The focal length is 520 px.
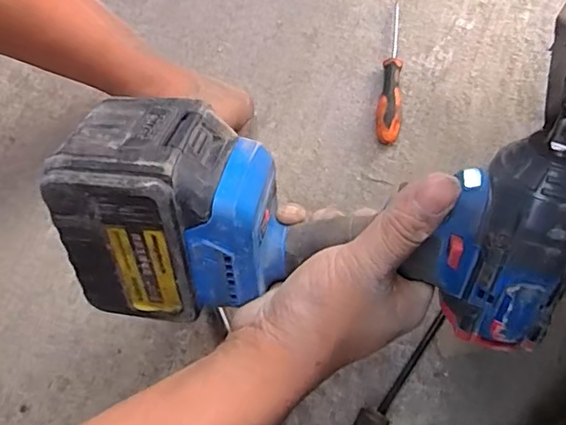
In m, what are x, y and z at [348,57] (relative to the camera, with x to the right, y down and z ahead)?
(0.066, -0.158, 0.526)

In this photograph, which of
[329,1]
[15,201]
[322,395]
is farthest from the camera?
[329,1]

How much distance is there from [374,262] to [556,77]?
4.64 inches

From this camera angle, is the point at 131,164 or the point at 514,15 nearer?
the point at 131,164

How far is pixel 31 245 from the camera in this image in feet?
1.540

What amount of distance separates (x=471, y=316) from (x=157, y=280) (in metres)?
0.175

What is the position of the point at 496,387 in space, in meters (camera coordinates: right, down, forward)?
(0.178, 0.145, 0.437)

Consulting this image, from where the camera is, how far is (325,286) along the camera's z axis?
10.18 inches

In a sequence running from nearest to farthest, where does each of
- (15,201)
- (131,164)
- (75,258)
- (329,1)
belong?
(131,164) < (75,258) < (15,201) < (329,1)

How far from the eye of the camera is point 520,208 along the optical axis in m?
0.241

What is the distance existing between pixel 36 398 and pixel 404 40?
0.468 m

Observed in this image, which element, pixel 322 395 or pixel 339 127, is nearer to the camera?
pixel 322 395

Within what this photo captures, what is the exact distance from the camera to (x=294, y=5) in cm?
54.6

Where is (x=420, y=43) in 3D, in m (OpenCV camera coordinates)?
(0.139, -0.171, 0.522)

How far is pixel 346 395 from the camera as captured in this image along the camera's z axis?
0.436 meters

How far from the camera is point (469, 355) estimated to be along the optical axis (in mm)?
445

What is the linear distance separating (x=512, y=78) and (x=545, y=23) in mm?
77

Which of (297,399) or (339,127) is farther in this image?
(339,127)

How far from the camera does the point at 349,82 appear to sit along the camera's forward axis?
517 millimetres

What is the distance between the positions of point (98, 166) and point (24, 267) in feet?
0.851

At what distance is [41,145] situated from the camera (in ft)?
1.658

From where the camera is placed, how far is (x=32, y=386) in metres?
0.441

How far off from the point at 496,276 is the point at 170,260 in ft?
0.551
